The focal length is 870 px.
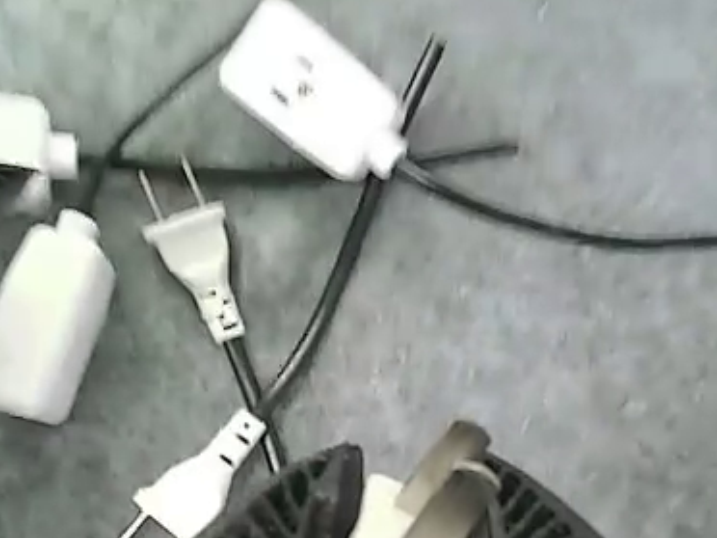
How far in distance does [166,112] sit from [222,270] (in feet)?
0.18

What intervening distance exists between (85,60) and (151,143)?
0.104ft

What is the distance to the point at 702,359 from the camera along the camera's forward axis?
274 millimetres

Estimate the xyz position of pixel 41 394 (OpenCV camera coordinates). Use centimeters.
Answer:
(-8.1, 3.3, 23.3)

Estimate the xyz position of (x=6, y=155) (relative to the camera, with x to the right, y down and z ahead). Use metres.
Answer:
(-0.095, -0.030, 0.256)

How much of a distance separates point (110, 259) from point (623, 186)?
0.16m

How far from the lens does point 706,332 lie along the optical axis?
27.6cm

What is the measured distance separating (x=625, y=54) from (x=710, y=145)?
0.139 ft

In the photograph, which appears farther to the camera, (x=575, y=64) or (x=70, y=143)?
(x=575, y=64)

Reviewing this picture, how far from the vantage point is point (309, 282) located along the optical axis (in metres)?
0.27

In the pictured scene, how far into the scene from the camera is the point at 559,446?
26.5 centimetres

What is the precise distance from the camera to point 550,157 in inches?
11.22

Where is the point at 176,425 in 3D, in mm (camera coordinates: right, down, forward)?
(-53, 46, 260)

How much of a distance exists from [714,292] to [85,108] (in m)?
0.21

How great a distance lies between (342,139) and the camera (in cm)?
25.8

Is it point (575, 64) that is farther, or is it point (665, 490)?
point (575, 64)

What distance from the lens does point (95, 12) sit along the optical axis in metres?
0.28

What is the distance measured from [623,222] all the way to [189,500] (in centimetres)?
16.0

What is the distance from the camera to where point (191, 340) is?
0.873ft

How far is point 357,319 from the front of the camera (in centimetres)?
27.0
